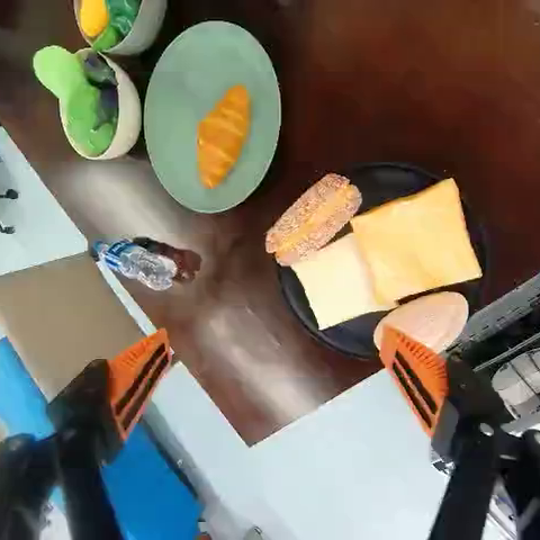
(1) If a hook dragged the black round plate at (x=383, y=182) horizontally until it lined up with the picture's centre, would it move left or right?
Solution: Left.
(2) If this photo were rotated 180 degrees, would the black round plate at (x=383, y=182) end up right of centre?
Solution: No.
(3) Suppose you set the green oval plate at (x=215, y=55) and the croissant at (x=223, y=129) one over the other. Which one could fully conceal the other beneath it, the croissant at (x=223, y=129) or the green oval plate at (x=215, y=55)?
Solution: The green oval plate.
